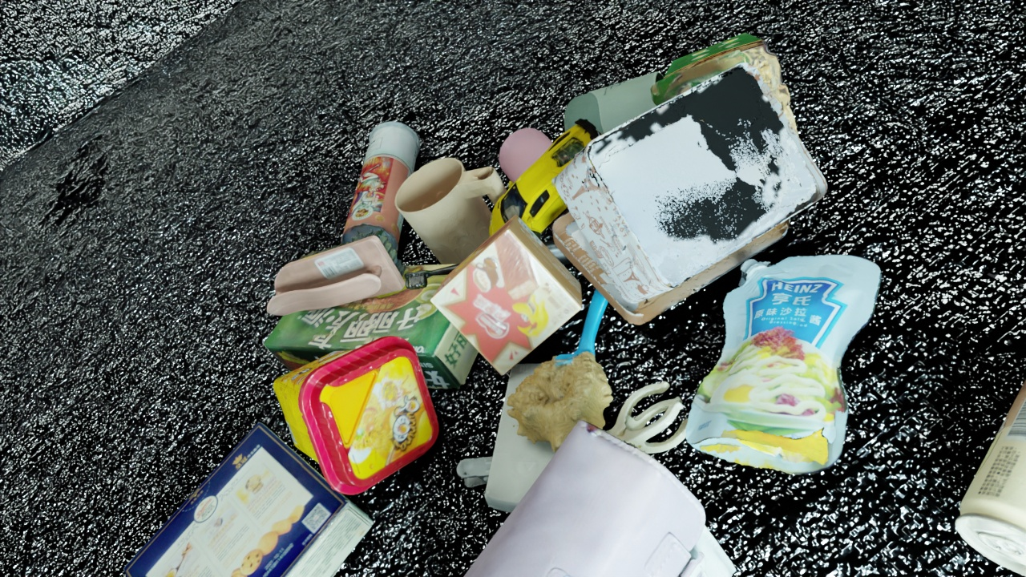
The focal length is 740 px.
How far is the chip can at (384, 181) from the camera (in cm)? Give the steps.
Edge pixels: (401, 122), (370, 236)
Real size across the line of sight ≈ 15.3 cm
Apparent size = sqrt((401 - 370)^2 + (236 - 122)^2) = 118 px
Distance = focal length * real size / apparent size = 740 * 15.3 / 118 = 95.9 cm
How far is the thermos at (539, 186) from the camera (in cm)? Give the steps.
Edge pixels: (594, 126), (490, 234)
Real size across the line of sight ≈ 15.9 cm
Apparent size = sqrt((594 - 490)^2 + (234 - 126)^2) = 150 px
Distance = focal length * real size / apparent size = 740 * 15.9 / 150 = 78.4 cm
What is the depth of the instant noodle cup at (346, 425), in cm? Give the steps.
Edge pixels: (294, 443), (428, 391)
Real size across the line of sight ≈ 13.0 cm
Apparent size = sqrt((428 - 294)^2 + (443 - 391)^2) = 144 px
Distance = focal length * real size / apparent size = 740 * 13.0 / 144 = 66.8 cm
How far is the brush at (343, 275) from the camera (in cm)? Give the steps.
Edge pixels: (266, 306), (401, 273)
Real size across the line of sight ≈ 14.2 cm
Apparent size = sqrt((401 - 266)^2 + (306 - 273)^2) = 139 px
Distance = focal length * real size / apparent size = 740 * 14.2 / 139 = 75.6 cm
